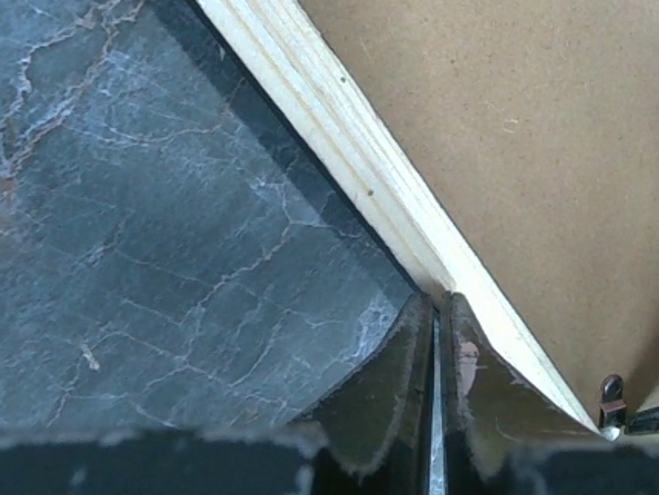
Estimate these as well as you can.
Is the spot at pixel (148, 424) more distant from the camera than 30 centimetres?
no
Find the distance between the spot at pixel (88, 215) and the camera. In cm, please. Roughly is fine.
around 14 centimetres
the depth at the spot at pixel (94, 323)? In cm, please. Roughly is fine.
around 15 centimetres
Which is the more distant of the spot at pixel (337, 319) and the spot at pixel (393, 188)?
the spot at pixel (337, 319)
